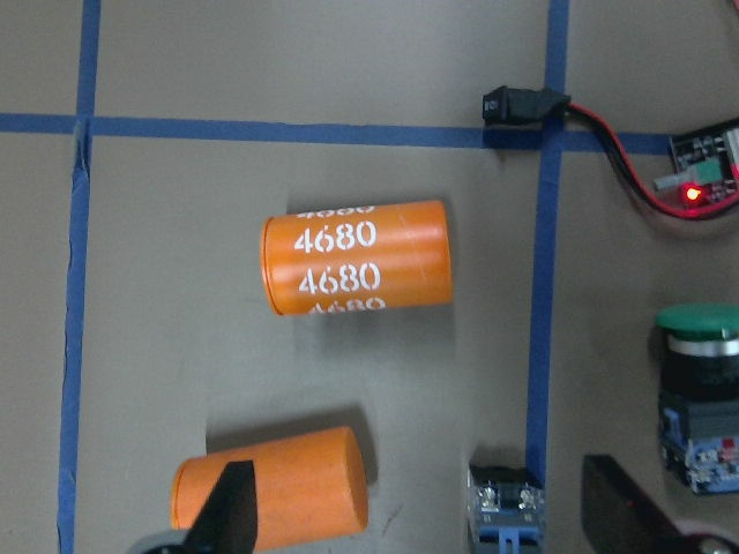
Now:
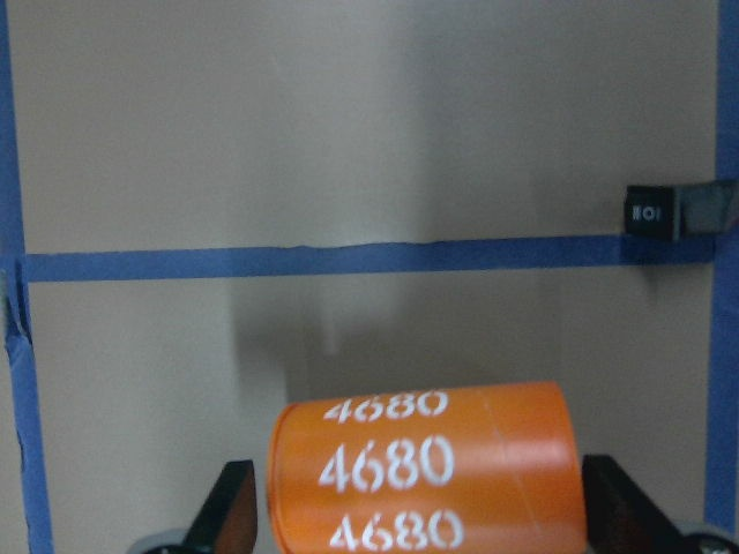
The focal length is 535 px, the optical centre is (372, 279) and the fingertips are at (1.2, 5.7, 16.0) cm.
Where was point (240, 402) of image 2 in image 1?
[237, 222]
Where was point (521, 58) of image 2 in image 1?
[421, 9]
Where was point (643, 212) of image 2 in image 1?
[489, 105]
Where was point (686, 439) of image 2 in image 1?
[521, 265]
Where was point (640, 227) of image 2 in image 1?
[488, 116]
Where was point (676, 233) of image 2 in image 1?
[503, 114]
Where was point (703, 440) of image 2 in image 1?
[532, 266]
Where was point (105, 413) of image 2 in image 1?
[135, 227]
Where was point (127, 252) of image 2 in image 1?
[163, 119]
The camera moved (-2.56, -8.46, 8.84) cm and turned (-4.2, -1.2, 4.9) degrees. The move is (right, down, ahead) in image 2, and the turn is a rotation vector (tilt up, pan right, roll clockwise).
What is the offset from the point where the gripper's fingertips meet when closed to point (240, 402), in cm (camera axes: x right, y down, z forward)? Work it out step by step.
In image 1: (237, 222)
Lens distortion: small
With the camera's turn undone = (237, 222) rotated by (4.2, 1.2, -4.9) degrees = (242, 194)
Shift in y = 194 − 402 = -208 px
Pixels from centre = 194 − 279 = -85 px
Depth = (focal length × move down − pixels from centre × move ahead) / shift = (535 × (-8.46) − (-85) × 8.84) / (-208) = (-4526.1 − (-751.4)) / (-208) = -3774.7 / (-208) = 18.1 cm
Right of the camera = (x − centre x) × depth / focal length = (240 − 372) × 18.1 / 535 = -4.5 cm
Down from the camera = (y − centre y) × depth / focal length = (402 − 279) × 18.1 / 535 = 4.2 cm
Offset = (right, down, depth) − fingertips = (-4.5, 4.2, 18.1) − (1.2, 5.7, 16.0) = (-5.7, -1.5, 2.1) cm
Between the fingers? no
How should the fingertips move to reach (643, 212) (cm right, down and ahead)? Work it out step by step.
In image 1: (489, 105)
Lens distortion: small
With the camera's turn undone = (489, 105) rotated by (4.2, 1.2, -4.9) degrees = (487, 49)
Shift in y = 49 − 212 = -163 px
Pixels from centre = 49 − 279 = -230 px
Depth = (focal length × move down − pixels from centre × move ahead) / shift = (535 × (-8.46) − (-230) × 8.84) / (-163) = (-4526.1 − (-2033.2)) / (-163) = -2492.9 / (-163) = 15.3 cm
Right of the camera = (x − centre x) × depth / focal length = (643 − 372) × 15.3 / 535 = 7.8 cm
Down from the camera = (y − centre y) × depth / focal length = (212 − 279) × 15.3 / 535 = -1.9 cm
Offset = (right, down, depth) − fingertips = (7.8, -1.9, 15.3) − (1.2, 5.7, 16.0) = (6.6, -7.6, -0.7) cm
Between the fingers? no
